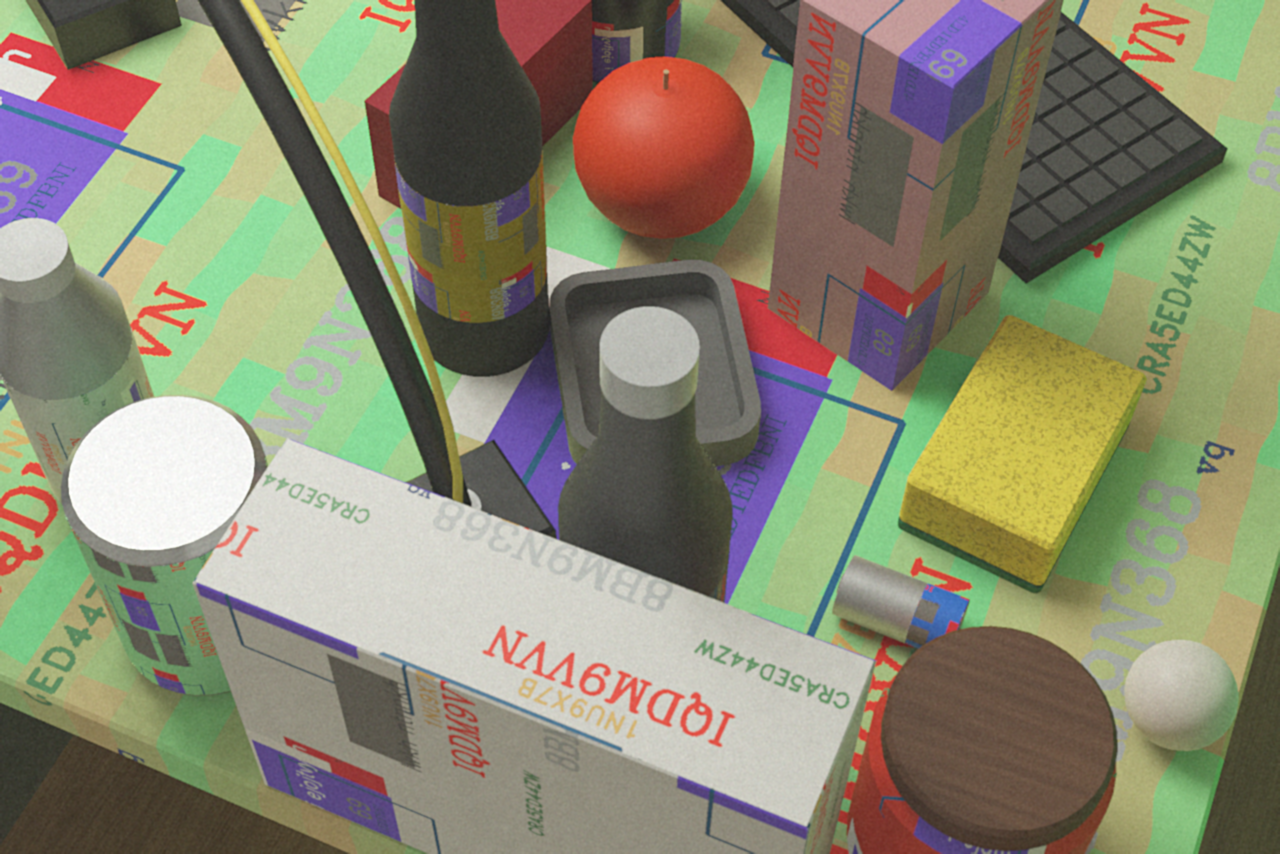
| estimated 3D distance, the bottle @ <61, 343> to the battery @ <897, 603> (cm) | 33.9 |
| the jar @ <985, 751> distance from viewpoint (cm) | 64.3 |
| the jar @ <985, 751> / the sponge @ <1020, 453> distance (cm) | 18.0 |
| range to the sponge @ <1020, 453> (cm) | 78.8 |
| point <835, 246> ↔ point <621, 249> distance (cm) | 12.7 |
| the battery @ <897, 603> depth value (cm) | 76.3 |
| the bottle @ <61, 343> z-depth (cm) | 72.2 |
